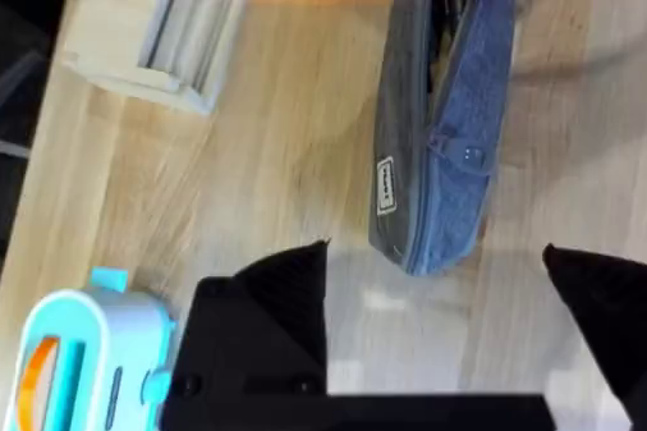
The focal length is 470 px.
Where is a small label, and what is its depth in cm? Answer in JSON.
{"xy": [385, 188], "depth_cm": 31.2}
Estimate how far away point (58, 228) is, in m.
0.421
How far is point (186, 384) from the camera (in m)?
0.109
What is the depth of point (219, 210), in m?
0.390
